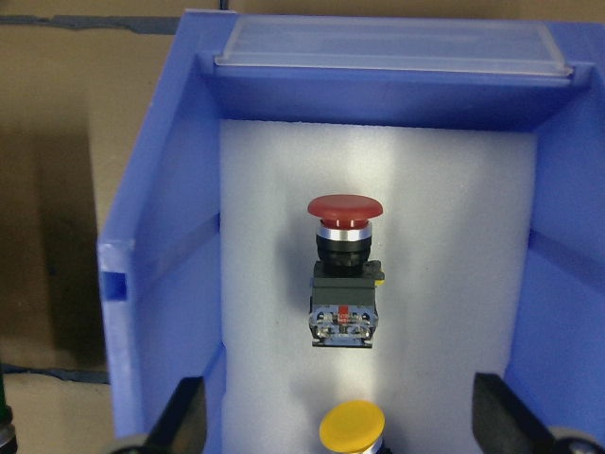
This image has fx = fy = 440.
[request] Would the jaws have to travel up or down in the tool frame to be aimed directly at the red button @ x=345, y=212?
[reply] up
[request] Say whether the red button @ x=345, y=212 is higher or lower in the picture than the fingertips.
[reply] higher
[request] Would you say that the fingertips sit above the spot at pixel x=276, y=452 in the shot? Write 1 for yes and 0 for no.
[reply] 1
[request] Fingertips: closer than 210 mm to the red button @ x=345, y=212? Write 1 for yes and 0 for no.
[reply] 1
